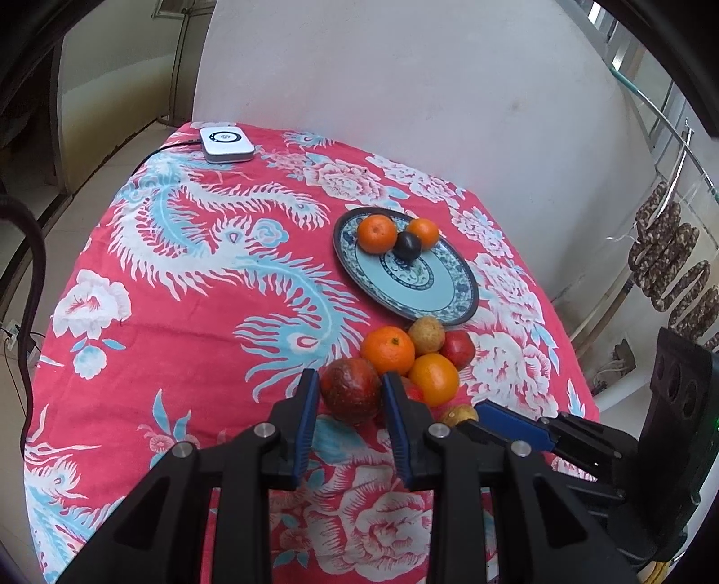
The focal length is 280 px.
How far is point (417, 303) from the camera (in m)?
0.222
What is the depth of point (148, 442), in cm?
10.0
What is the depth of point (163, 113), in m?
1.362
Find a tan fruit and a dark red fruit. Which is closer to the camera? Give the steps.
Tan fruit: at (425, 333), depth ≈ 17.1 cm
Dark red fruit: at (350, 388), depth ≈ 11.6 cm
Comparison: 11.6 < 17.1
Closer to the camera: dark red fruit
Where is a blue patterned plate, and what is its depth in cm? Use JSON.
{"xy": [438, 285], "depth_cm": 24.8}
